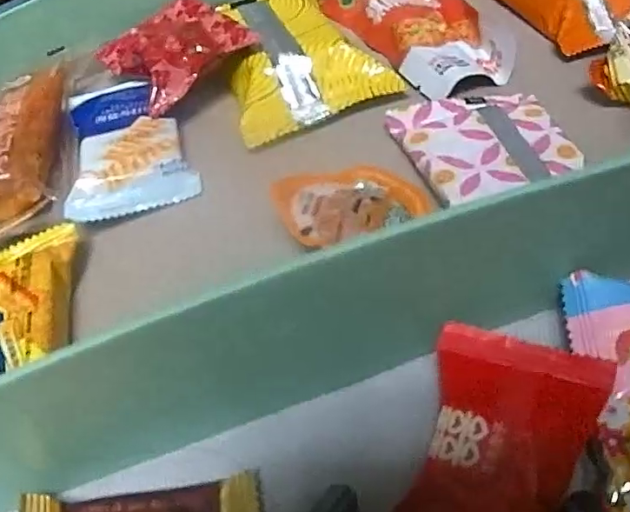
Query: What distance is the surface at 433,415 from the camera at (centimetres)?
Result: 17.6 centimetres
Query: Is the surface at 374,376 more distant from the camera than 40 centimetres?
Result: No
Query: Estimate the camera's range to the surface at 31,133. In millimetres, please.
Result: 256 millimetres
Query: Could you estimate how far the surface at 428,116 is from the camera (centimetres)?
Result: 25.1 centimetres
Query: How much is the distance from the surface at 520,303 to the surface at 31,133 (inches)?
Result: 8.2 inches
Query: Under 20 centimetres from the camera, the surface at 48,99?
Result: No
